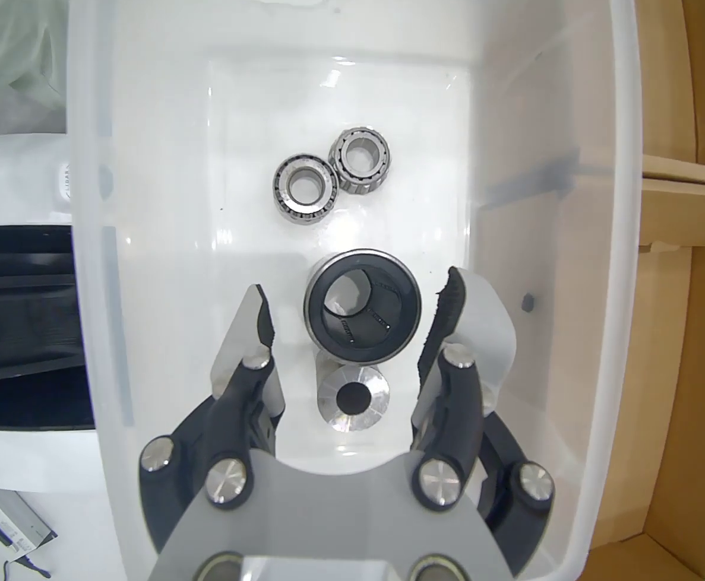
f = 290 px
Relative to the camera, the roller bearing at 306,190 sits at a depth of 173 millimeters.
Relative to the camera, the spot at pixel 213,12 sits at a depth of 130 millimeters.
Relative to the camera, the spot at pixel 429,312 sits at a depth of 197 millimeters.
Relative to the camera, the spot at pixel 186,130 sits at a depth of 159 millimeters.
